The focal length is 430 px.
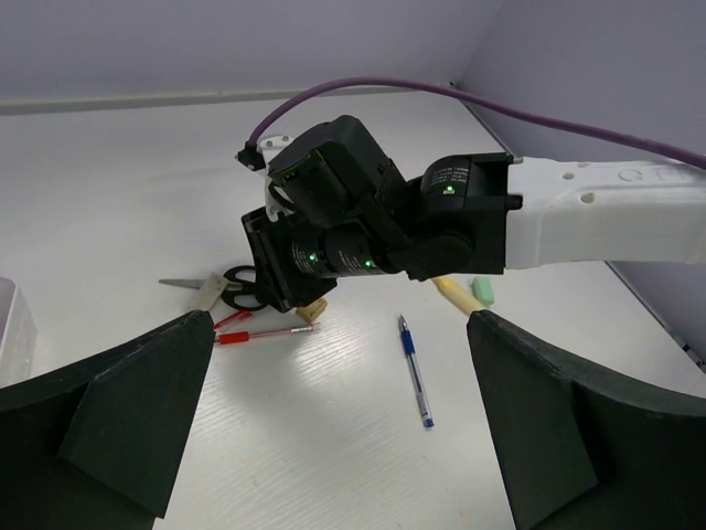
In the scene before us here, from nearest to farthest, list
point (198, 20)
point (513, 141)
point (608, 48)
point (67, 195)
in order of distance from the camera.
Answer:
1. point (67, 195)
2. point (198, 20)
3. point (608, 48)
4. point (513, 141)

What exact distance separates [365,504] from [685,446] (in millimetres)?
399

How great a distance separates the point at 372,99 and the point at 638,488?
31.67 inches

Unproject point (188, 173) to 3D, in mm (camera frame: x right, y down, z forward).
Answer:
(-214, -124, 547)

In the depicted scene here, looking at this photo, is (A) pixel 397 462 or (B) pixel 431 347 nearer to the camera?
(A) pixel 397 462

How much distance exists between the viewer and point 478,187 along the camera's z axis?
11.13 inches

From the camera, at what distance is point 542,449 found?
9.3 cm

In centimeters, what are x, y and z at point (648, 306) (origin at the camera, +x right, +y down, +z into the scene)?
(49.5, 5.9, 72.4)

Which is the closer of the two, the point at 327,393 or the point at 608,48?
the point at 327,393

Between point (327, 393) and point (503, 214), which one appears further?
point (327, 393)

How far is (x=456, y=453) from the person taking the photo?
0.46m

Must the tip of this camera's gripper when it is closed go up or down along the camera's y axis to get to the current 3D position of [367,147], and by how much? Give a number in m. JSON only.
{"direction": "up", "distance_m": 0.101}

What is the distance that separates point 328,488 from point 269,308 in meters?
0.19

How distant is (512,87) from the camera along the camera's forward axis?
2.862 ft

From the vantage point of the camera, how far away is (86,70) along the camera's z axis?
0.56 metres

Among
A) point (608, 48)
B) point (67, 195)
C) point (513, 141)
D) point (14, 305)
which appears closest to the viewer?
point (14, 305)

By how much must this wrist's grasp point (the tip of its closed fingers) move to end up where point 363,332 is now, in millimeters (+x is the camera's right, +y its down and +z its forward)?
(14, 55, 354)

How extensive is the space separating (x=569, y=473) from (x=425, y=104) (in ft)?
2.80

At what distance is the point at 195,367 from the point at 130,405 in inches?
1.51

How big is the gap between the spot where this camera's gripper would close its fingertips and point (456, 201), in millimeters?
159

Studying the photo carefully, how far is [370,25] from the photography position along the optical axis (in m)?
0.72

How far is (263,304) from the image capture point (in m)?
0.47

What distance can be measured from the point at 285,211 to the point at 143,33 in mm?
377

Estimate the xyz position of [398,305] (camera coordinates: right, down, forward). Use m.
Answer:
(0.054, 0.043, 0.543)

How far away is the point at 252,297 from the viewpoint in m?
0.48

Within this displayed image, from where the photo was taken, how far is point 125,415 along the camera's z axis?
95 mm

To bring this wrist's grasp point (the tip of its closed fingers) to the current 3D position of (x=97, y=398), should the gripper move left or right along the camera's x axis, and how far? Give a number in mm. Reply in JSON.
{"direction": "left", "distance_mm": 46}
